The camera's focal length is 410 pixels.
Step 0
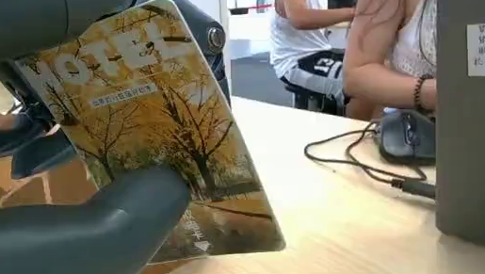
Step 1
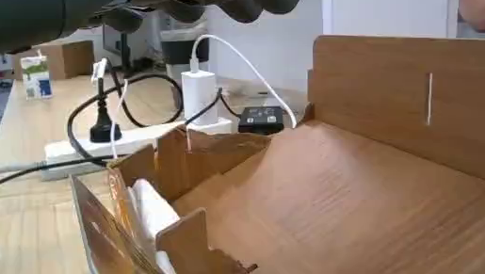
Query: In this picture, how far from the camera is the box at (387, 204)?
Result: around 0.20 metres
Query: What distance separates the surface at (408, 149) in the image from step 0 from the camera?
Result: around 0.42 metres
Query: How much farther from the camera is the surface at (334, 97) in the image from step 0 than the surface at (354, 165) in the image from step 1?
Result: 1.77 metres
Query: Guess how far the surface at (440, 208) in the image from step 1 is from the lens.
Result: around 0.19 metres
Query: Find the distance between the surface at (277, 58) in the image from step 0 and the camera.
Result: around 2.16 metres
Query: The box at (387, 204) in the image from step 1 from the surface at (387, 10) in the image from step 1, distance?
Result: around 0.36 metres
